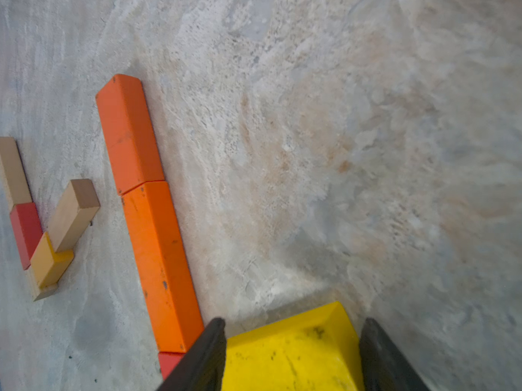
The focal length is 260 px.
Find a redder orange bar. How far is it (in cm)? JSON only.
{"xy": [135, 161], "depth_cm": 14.2}
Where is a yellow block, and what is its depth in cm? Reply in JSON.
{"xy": [292, 363], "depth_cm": 10.1}
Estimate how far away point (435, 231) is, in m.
0.084
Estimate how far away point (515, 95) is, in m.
0.072
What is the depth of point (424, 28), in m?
0.081
